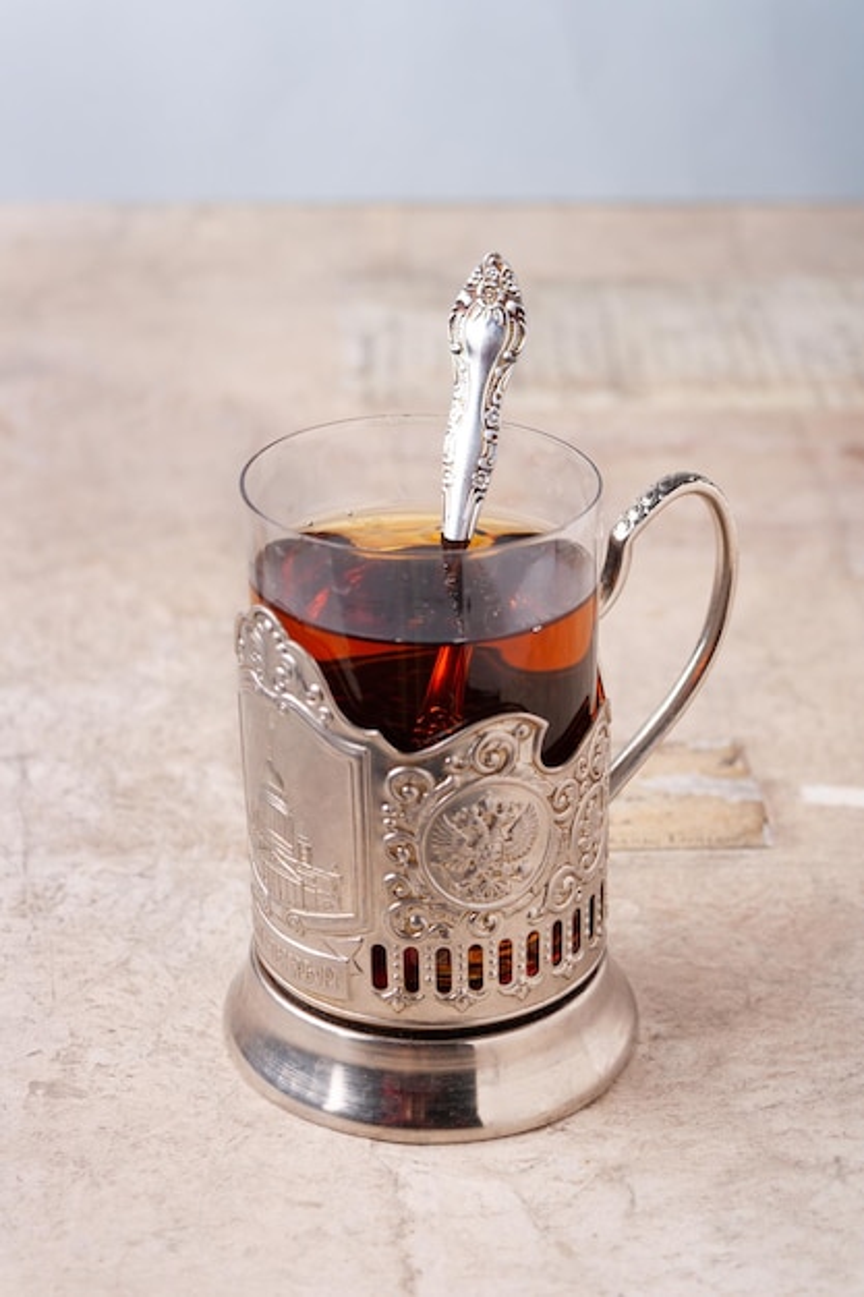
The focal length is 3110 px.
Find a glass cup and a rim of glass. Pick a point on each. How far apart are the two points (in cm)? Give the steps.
Glass cup: pixel (434, 782), depth ≈ 57.2 cm
Rim of glass: pixel (423, 415), depth ≈ 61.4 cm
Difference in the image plane ≈ 7.1 cm
Depth difference = 61.4 - 57.2 = 4.2 cm
Straight-line distance = sqrt(difference in the image plane^2 + depth difference^2) = sqrt(7.1^2 + 4.2^2) = 8.2 cm
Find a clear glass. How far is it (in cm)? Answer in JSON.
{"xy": [425, 593], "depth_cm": 56.6}
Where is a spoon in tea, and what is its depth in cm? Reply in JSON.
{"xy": [469, 460], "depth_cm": 58.0}
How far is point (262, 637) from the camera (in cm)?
58.0
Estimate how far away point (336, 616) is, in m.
0.57
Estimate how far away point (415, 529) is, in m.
0.59
